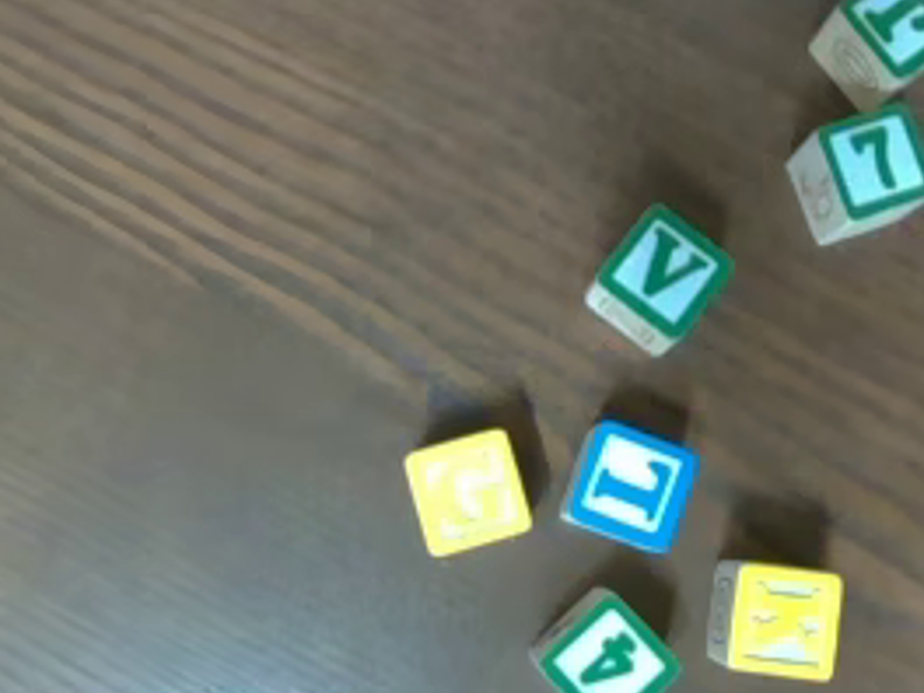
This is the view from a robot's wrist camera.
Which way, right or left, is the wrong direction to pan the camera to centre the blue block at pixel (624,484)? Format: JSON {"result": "left"}
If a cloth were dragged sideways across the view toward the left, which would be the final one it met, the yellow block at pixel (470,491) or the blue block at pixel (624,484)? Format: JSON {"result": "the yellow block"}
